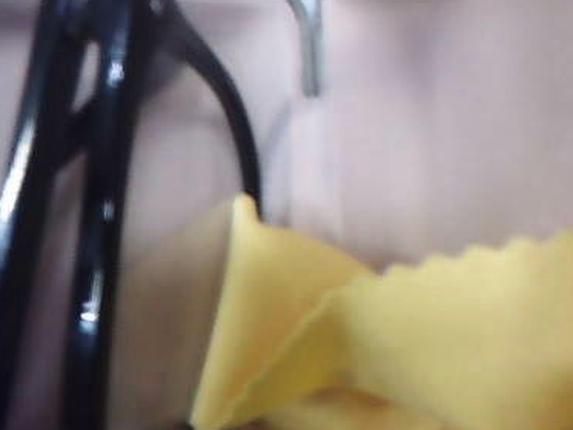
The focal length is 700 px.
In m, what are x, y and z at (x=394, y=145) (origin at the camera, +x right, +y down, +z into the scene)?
(0.018, -0.012, 0.121)

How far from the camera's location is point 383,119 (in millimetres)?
122

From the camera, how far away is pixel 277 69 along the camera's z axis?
0.129 meters

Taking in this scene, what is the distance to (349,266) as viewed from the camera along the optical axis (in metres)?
0.122

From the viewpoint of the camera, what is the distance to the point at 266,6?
5.08 inches

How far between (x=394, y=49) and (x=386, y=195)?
0.025m

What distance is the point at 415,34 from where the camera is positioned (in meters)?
0.121

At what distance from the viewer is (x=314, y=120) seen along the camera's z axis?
0.126m

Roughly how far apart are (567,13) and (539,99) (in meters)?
0.013

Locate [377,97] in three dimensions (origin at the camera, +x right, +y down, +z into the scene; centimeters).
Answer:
(1.6, -2.0, 12.2)

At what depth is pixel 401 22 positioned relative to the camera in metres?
0.121

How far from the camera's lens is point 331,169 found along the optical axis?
125 mm

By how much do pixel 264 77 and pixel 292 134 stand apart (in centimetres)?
1.2

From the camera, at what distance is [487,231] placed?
0.376ft

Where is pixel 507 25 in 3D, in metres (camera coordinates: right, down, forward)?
(0.035, -0.030, 0.114)
